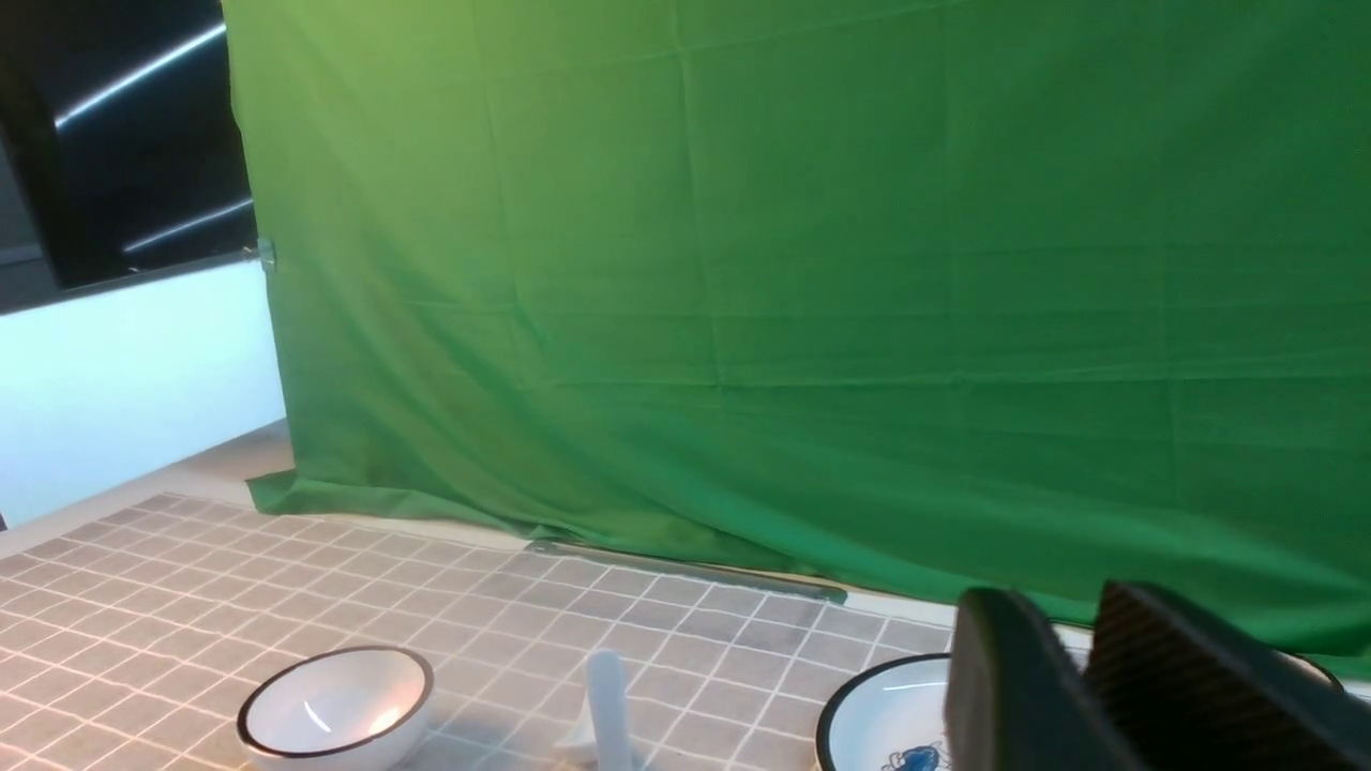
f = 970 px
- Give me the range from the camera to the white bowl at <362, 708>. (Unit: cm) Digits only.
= 62.2
